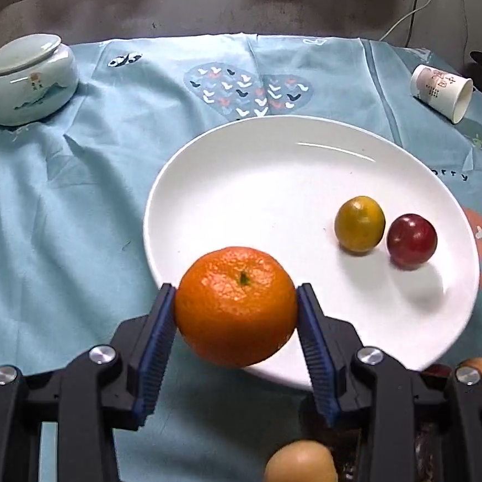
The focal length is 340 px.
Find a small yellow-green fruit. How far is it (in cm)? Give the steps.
Pixel: (359, 224)
Endpoints: (351, 198), (369, 252)
Span in the image = √((369 - 351)² + (252 - 198)²) = 57 px
True span ≈ 4.1 cm
Depth = focal length · true span / span in the image = 340 · 4.1 / 57 = 24.5 cm
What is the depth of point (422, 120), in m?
0.395
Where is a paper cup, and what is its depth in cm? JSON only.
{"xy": [442, 92], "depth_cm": 39.1}
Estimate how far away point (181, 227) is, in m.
0.246
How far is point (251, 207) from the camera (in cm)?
27.5
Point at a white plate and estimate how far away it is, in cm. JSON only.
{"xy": [263, 186], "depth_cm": 29.3}
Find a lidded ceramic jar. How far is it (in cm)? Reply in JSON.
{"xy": [30, 79], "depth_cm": 31.7}
